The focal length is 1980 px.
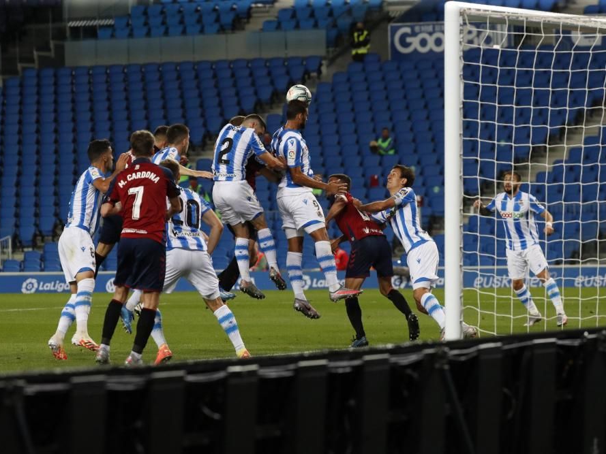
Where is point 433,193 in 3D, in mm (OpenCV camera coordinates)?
(3062, -782, 46437)

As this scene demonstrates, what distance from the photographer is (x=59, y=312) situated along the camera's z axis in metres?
30.4

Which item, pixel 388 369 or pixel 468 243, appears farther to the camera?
pixel 468 243

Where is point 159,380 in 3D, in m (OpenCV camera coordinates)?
(-0.55, 0.59, 7.65)

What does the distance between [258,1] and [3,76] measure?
8110mm

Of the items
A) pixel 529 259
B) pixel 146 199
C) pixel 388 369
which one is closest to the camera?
pixel 388 369

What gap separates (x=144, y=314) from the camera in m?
15.4

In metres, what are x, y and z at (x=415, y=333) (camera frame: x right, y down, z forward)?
(1.13, 1.07, 19.92)

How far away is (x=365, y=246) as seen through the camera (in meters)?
20.3

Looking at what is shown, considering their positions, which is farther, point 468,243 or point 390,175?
point 468,243

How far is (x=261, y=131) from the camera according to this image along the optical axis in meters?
19.9

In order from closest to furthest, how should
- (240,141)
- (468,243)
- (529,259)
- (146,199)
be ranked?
(146,199)
(240,141)
(529,259)
(468,243)

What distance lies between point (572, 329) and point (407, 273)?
2757cm

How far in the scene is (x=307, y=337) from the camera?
2183 cm

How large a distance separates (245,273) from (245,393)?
12187mm

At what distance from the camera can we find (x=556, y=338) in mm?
10258

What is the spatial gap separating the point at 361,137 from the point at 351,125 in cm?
68

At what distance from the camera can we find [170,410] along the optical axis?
7691mm

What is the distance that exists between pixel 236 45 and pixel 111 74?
373cm

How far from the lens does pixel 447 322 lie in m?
14.6

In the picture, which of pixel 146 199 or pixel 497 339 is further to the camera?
pixel 146 199

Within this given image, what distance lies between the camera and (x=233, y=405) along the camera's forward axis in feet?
26.3

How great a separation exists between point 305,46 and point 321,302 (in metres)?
23.7
